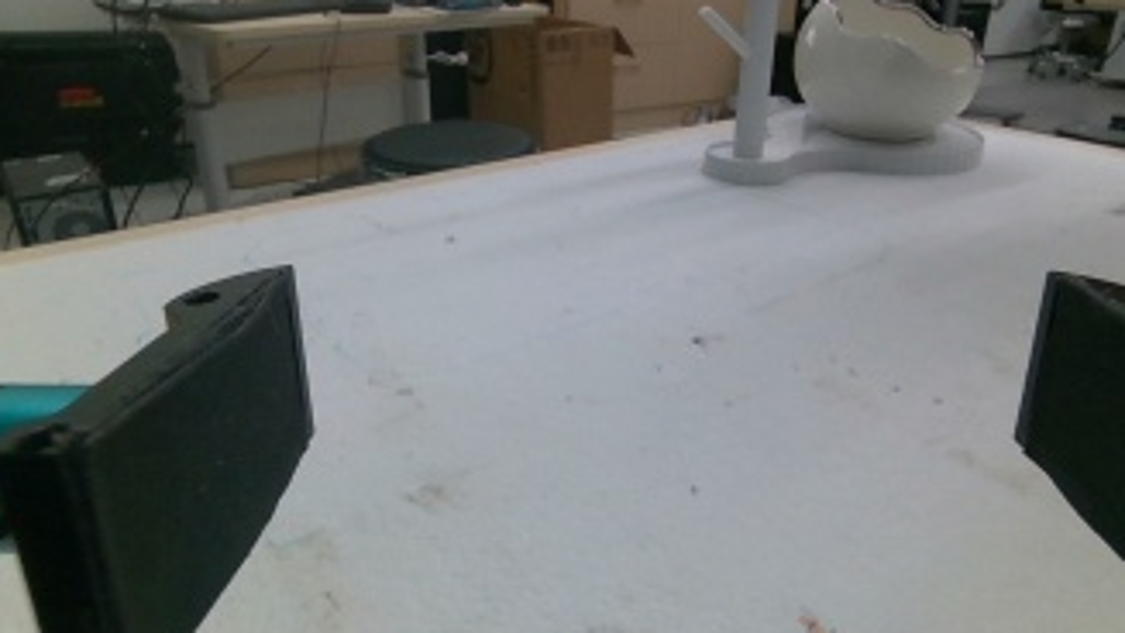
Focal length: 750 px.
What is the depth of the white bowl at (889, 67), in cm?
53.1
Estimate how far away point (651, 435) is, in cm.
24.4
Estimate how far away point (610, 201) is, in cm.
45.6
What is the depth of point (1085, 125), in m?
3.199
